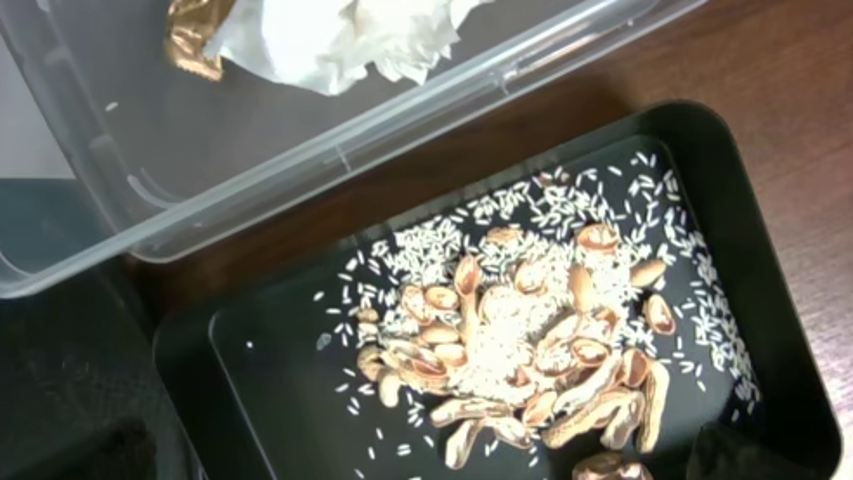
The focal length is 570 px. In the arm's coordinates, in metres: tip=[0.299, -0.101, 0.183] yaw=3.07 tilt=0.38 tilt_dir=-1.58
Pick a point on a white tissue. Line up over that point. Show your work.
White tissue: at (375, 9)
Spot straight below the gripper: (429, 293)
Gap right in the image ≈ -0.021 m
Gap up in the image ≈ 0.117 m
Image right, in the arm's axes = (cos(yaw), sin(yaw)) = (cos(3.07), sin(3.07)) = (-0.997, 0.072)
Image up, in the arm's axes = (-sin(yaw), cos(yaw)) = (-0.072, -0.997)
Move = gap right × image right + gap up × image up = -0.021 × (-0.997, 0.072) + 0.117 × (-0.072, -0.997) = (0.013, -0.118) m
Target = tip + move = (0.299, -0.101) + (0.013, -0.118) = (0.312, -0.219) m
Distance to move = √(0.013² + (-0.118)²) = 0.119 m
Lined up before the move (within 0.02 m)? 0.119 ≥ 0.02, so no
